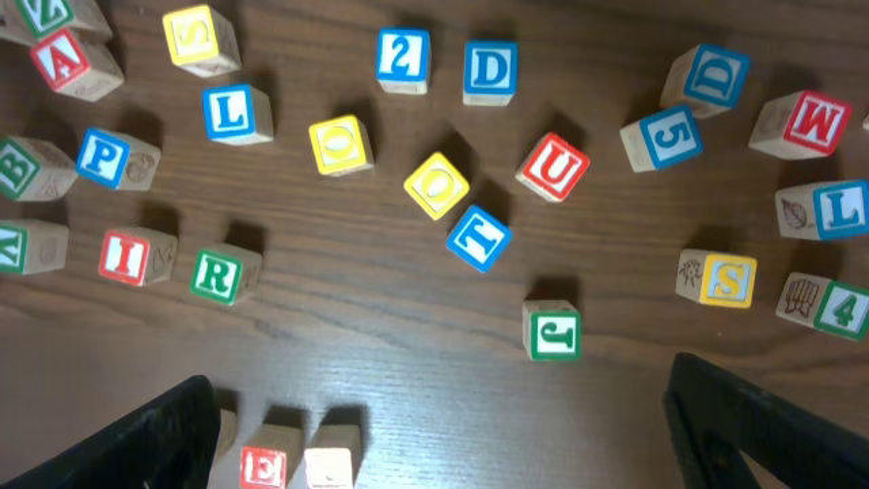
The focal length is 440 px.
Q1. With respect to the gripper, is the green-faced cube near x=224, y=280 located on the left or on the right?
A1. I'd say left.

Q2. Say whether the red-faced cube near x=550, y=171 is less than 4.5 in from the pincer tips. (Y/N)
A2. N

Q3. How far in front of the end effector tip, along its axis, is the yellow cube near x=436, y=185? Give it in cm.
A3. Approximately 18.0 cm.

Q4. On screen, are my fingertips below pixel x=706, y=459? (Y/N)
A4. N.

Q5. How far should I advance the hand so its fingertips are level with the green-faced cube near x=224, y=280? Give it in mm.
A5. Close to 167 mm.

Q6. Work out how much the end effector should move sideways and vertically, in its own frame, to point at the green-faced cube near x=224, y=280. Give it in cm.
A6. It's 12.9 cm to the left and 6.4 cm down.

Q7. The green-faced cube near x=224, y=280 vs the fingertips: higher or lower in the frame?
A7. The green-faced cube near x=224, y=280 is higher in the frame.

